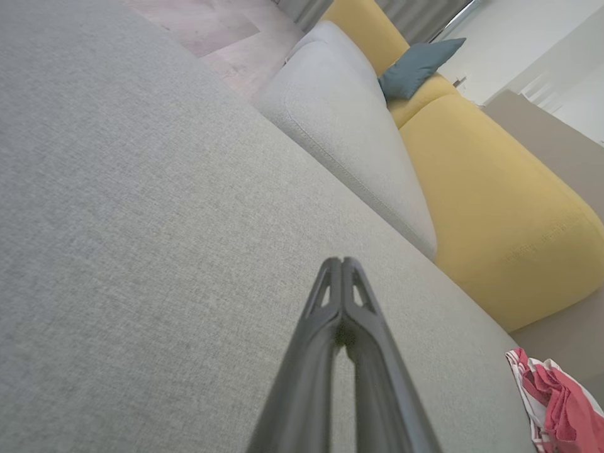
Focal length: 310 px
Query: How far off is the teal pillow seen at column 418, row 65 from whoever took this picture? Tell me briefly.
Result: From the lens, the teal pillow seen at column 418, row 65 is about 1704mm away.
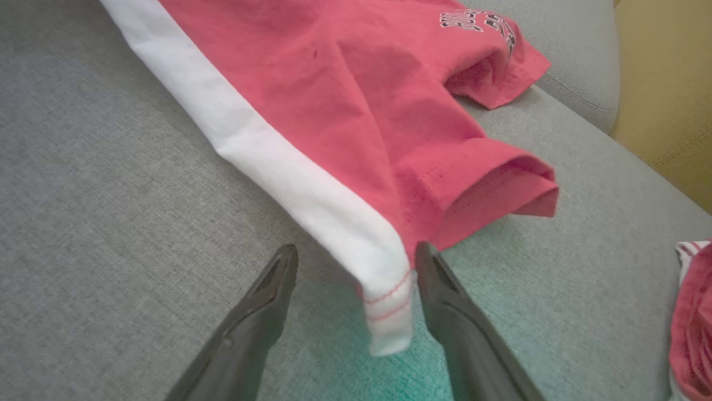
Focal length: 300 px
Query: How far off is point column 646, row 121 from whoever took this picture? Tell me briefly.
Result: From the lens, point column 646, row 121 is about 427mm away.
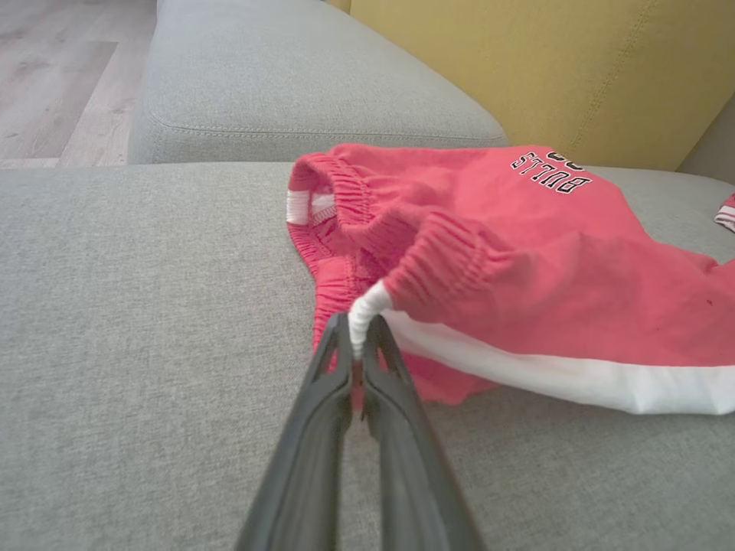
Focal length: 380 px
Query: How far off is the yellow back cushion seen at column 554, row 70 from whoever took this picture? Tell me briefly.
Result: From the lens, the yellow back cushion seen at column 554, row 70 is about 579mm away.
